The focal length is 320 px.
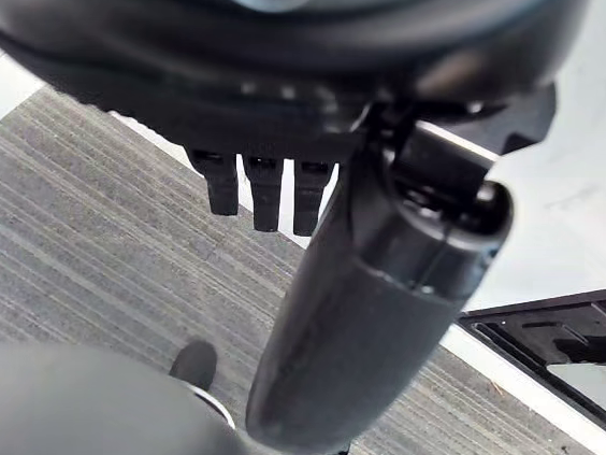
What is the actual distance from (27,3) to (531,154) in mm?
292

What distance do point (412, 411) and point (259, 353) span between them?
1.070ft

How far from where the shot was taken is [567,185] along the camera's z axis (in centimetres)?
24.8

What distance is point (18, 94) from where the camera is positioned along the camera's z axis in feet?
2.143

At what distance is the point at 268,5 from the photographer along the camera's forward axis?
47 mm

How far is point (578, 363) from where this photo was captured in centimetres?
44.8

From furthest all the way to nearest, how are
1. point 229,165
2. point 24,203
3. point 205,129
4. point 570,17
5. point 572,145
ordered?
point 24,203, point 572,145, point 229,165, point 205,129, point 570,17

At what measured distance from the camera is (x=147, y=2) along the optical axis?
0.048 m

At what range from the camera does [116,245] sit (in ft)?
1.995

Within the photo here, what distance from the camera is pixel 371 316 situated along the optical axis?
60 mm

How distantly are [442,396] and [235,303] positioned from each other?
46.1 cm

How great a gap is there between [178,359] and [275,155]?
0.585m

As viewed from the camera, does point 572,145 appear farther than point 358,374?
Yes

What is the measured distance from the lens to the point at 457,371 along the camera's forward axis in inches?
26.22

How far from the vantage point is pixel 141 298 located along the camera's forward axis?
591 millimetres

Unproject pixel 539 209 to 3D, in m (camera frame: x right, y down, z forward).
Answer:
(0.212, -0.016, 0.281)

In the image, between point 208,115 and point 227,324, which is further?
point 227,324

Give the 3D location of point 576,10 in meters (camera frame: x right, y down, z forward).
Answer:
(0.044, -0.035, 0.051)

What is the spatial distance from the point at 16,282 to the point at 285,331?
67.9cm

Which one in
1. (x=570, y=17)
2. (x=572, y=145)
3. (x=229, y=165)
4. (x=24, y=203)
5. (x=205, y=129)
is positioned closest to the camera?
(x=570, y=17)

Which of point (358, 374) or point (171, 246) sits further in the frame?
point (171, 246)

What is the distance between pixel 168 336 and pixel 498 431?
2.251 ft

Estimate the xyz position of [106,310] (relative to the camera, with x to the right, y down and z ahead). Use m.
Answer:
(-0.335, 0.143, 0.577)
